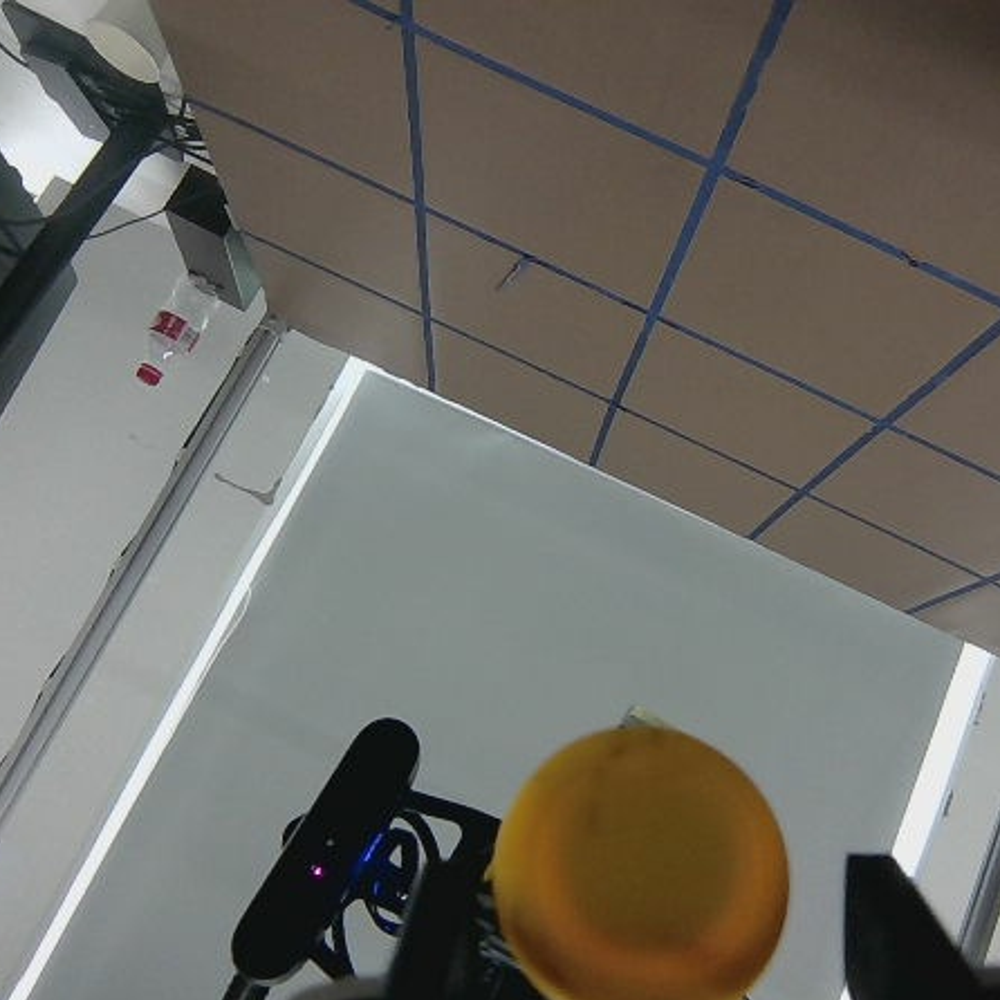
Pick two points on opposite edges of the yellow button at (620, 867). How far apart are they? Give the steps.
True size: about 4.8 cm
Opposite edges: (516, 798), (766, 964)
Size in pixels = sqrt((766 - 516)^2 + (964 - 798)^2) = 300 px
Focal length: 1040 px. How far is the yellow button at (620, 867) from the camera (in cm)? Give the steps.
Depth = focal length * true size / size in pixels = 1040 * 4.8 / 300 = 16.6 cm
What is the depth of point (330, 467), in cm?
253.8
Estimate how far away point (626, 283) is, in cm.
93.9
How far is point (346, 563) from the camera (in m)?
2.496
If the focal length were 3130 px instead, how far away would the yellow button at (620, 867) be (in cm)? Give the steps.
Depth = focal length * true size / size in pixels = 3130 * 4.8 / 300 = 50.1 cm
